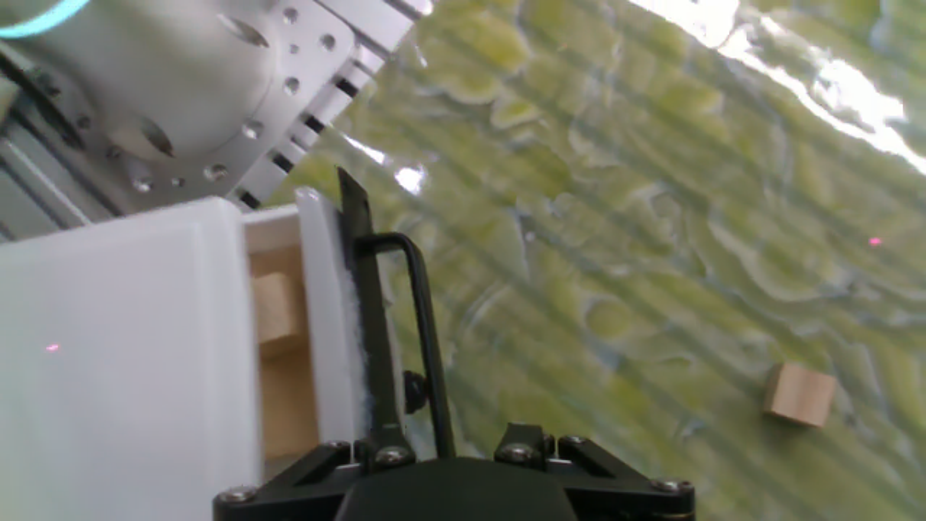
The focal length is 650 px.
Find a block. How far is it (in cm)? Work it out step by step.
Location: (802, 388)
Edges: (791, 420), (807, 369)
Size in the image = √((807 - 791)² + (420 - 369)²) = 53 px
Actual size ≈ 3.1 cm
Depth = focal length × actual size / size in the image = 650 × 3.1 / 53 = 38.0 cm
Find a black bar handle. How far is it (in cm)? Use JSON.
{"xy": [381, 243], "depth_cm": 31.3}
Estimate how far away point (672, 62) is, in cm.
47.6
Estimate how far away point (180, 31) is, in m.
0.455
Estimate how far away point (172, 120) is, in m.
0.495
